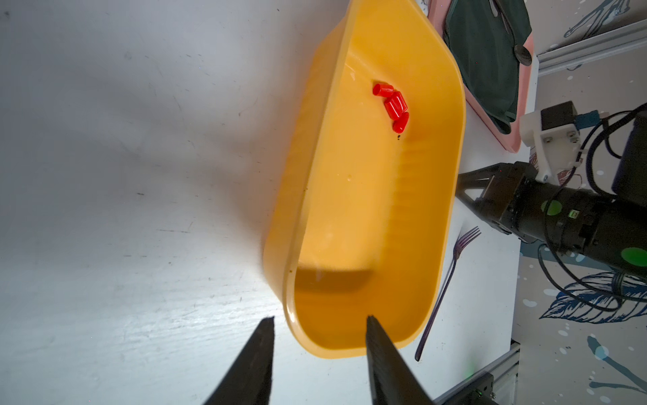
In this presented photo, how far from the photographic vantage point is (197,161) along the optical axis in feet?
0.487

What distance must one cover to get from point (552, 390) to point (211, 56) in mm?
914

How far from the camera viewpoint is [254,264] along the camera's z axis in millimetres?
174

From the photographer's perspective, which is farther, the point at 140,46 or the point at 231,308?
the point at 231,308

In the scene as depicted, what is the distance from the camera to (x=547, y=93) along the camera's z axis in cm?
63.5

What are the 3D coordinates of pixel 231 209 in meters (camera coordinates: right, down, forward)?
(-0.063, 0.007, 0.162)

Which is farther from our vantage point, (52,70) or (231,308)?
(231,308)

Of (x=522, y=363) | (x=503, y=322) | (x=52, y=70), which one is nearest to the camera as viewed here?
(x=52, y=70)

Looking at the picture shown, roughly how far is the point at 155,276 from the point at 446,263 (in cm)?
36.7

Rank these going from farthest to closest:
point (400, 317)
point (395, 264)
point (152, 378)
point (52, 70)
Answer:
point (395, 264) > point (400, 317) > point (152, 378) > point (52, 70)

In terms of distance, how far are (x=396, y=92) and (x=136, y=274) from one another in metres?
0.262

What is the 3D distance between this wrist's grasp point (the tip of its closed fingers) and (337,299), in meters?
0.124

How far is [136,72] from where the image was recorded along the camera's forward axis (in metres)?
0.128

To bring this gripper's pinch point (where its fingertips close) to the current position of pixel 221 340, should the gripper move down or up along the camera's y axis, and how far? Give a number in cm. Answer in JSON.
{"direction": "down", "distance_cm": 4.5}

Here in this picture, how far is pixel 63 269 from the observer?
11.6cm

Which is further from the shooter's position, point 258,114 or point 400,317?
point 400,317

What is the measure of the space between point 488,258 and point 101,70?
1.919ft

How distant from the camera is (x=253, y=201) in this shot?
0.561 feet

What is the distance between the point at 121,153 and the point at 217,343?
13.1 cm

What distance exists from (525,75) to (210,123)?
0.654 m

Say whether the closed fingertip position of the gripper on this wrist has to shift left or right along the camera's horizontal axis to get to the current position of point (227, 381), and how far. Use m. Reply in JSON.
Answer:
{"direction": "left", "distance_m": 0.026}

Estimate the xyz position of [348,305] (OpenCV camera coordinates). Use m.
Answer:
(0.027, 0.094, 0.212)

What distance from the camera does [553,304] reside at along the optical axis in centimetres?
56.3

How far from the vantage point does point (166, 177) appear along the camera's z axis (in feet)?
0.457

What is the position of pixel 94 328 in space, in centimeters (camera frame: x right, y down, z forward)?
(-12.3, 6.7, 12.4)

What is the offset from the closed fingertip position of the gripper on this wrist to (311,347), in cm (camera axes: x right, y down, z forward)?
(-0.5, 3.0, 3.5)

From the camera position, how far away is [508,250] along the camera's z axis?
20.36 inches
